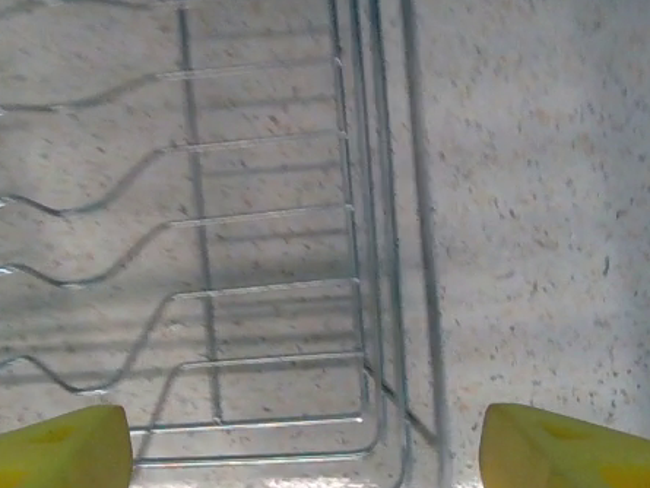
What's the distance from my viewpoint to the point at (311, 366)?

Looks like 26.6 centimeters.

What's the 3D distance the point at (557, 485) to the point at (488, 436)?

Best guess: 2.2 centimeters.

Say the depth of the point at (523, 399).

It's roughly 26.5 centimeters from the lens.

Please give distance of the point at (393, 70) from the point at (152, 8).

They're about 11.5 centimeters apart.

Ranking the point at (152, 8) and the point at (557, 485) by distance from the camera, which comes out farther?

I'd go with the point at (152, 8).

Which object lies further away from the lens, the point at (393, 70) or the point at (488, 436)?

The point at (393, 70) is the farther one.

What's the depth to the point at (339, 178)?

It's about 26.0 centimeters away.

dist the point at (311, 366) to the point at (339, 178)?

Just about 8.7 centimeters.

